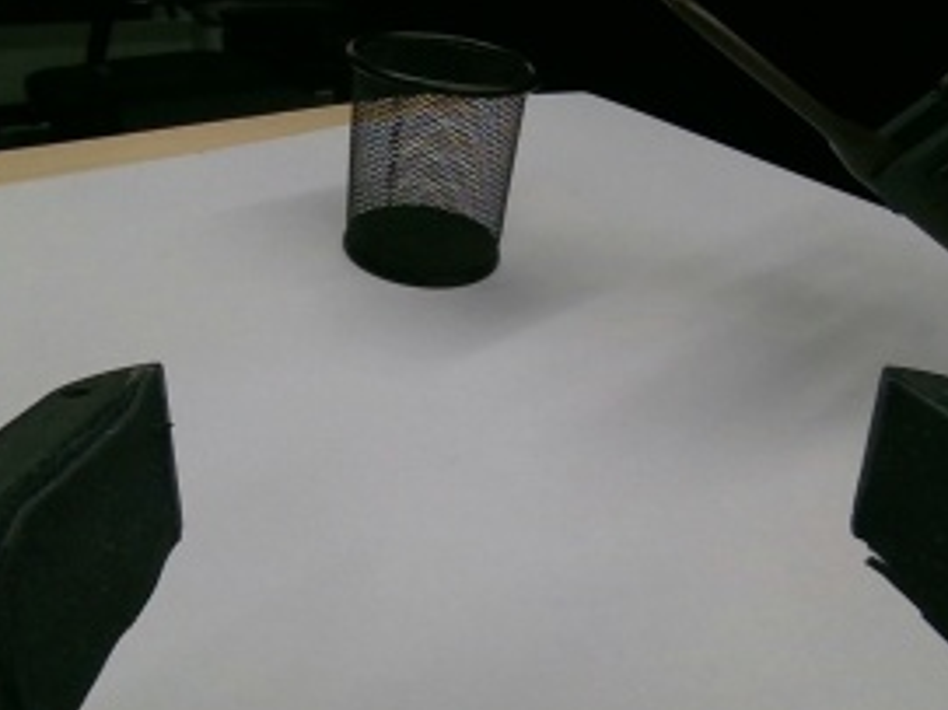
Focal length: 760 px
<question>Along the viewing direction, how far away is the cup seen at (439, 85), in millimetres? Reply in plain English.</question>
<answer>The depth of the cup seen at (439, 85) is 316 millimetres.</answer>
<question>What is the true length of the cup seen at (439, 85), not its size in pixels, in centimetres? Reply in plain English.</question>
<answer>The longest side of the cup seen at (439, 85) is approximately 12.5 centimetres.</answer>
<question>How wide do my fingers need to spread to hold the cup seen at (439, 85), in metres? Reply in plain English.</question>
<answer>From the image, the width of the cup seen at (439, 85) is estimated at 0.075 metres.</answer>
